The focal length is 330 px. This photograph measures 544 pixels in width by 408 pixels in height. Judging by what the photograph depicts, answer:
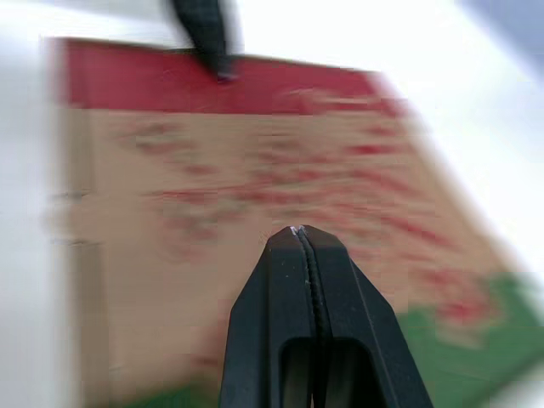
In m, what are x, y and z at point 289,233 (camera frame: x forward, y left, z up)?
(0.086, -0.004, -0.007)

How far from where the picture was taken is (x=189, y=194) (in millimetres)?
143

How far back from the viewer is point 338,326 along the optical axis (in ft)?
0.193

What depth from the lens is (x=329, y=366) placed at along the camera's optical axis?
60 millimetres

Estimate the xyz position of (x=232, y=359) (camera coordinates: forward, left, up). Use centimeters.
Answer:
(5.6, 0.7, -2.6)

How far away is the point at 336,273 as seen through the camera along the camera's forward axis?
2.71 inches

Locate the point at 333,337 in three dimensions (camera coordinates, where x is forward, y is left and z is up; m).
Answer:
(0.057, -0.010, -0.023)

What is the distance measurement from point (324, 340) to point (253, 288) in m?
0.018

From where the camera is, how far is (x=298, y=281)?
67mm

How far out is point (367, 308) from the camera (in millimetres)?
64

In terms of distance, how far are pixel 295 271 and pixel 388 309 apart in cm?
2.0

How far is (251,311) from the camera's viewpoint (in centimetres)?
6.3

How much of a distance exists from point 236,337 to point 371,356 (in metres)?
0.023

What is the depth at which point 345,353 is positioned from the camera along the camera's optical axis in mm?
58

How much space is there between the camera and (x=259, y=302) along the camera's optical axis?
65 mm
